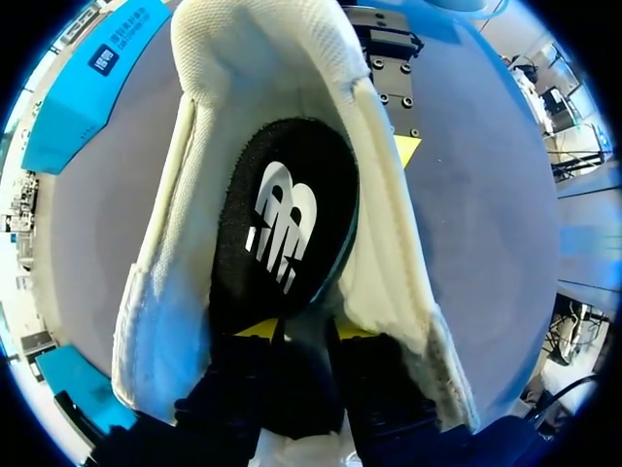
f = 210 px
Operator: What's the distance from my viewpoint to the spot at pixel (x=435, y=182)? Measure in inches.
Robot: 5.0 inches
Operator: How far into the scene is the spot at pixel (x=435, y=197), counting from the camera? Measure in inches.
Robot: 5.0 inches
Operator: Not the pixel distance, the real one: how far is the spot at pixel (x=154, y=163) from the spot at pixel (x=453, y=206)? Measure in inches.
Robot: 10.1 inches
